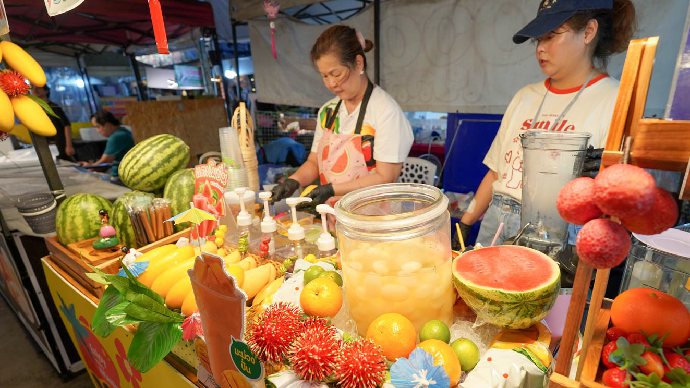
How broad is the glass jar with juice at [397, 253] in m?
0.255 m
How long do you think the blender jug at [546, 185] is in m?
0.284 m
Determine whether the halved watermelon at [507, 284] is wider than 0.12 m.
Yes
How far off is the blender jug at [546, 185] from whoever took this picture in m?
1.001 m
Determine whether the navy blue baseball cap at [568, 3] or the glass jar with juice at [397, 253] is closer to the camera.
The glass jar with juice
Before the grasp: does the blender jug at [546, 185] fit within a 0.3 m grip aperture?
Yes
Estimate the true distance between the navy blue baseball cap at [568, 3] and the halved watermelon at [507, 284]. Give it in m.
0.823 m
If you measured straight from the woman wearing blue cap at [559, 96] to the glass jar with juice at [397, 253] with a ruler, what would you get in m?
0.882 m
